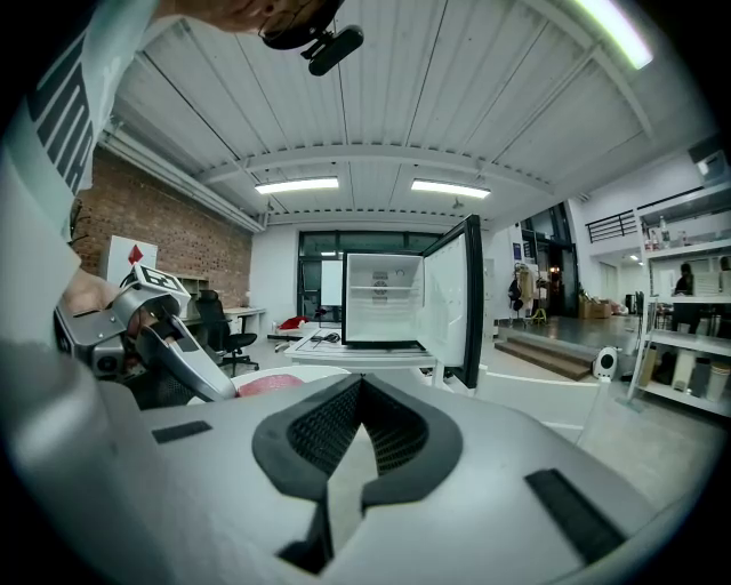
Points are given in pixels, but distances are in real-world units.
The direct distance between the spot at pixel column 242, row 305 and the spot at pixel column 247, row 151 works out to three hundred nine centimetres.
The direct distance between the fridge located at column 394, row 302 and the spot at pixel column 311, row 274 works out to three hundred twenty-eight centimetres.
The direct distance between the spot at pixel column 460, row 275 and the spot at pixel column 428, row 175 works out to two hundred sixty-five centimetres.
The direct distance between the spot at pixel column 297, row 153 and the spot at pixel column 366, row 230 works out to two hundred forty-six centimetres.
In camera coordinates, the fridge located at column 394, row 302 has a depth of one hundred three centimetres.
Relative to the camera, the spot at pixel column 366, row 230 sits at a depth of four hundred five centimetres.
